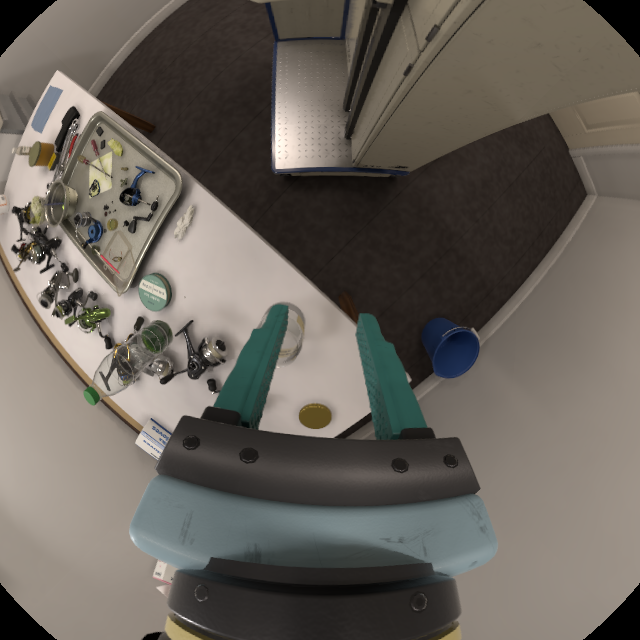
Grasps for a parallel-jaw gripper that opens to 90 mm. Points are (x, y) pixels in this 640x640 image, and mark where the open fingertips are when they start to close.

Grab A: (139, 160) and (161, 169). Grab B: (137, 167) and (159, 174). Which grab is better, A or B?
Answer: B

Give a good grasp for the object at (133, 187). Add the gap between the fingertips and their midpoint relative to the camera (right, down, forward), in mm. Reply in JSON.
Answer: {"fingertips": [[144, 205], [148, 165]], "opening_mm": 90, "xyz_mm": [-378, -292, 394]}

